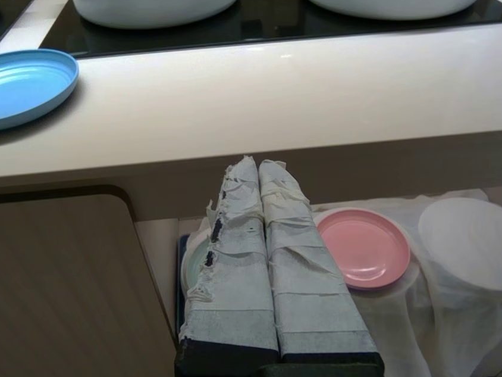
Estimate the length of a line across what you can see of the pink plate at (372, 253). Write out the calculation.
True size ≈ 18.9 cm
Edges: (349, 208), (388, 285)
Size in pixels = sqrt((388 - 349)^2 + (285 - 208)^2) = 86 px
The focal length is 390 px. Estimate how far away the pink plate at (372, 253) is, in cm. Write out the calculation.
Distance from the camera = focal length * true size / size in pixels = 390 * 18.9 / 86 = 85.7 cm
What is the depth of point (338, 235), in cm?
83.4
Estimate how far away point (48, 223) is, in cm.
45.2
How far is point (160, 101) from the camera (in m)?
0.493
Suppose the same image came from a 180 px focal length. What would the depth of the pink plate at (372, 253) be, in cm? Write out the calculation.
Distance from the camera = focal length * true size / size in pixels = 180 * 18.9 / 86 = 39.6 cm
